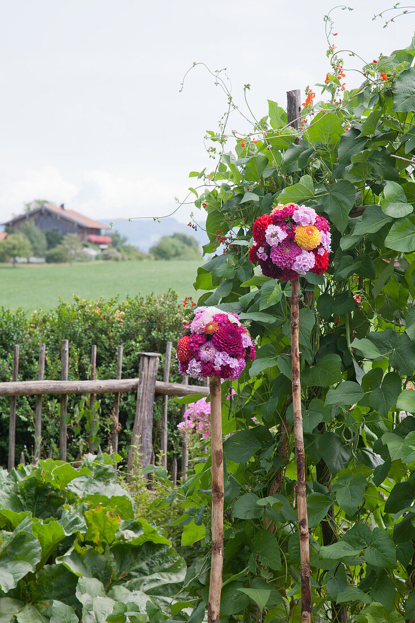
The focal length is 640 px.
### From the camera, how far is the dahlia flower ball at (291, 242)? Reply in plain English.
The dahlia flower ball at (291, 242) has a depth from the camera of 75.3 inches.

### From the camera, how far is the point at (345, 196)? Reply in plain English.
The point at (345, 196) has a depth from the camera of 76.0 inches.

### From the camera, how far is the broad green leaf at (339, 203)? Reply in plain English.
The broad green leaf at (339, 203) has a depth from the camera of 76.0 inches.

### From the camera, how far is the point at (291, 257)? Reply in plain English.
The point at (291, 257) has a depth from the camera of 75.2 inches.

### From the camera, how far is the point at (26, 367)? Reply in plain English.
The point at (26, 367) has a depth from the camera of 94.0 inches.

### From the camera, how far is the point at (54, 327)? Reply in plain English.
The point at (54, 327) has a depth from the camera of 95.8 inches.

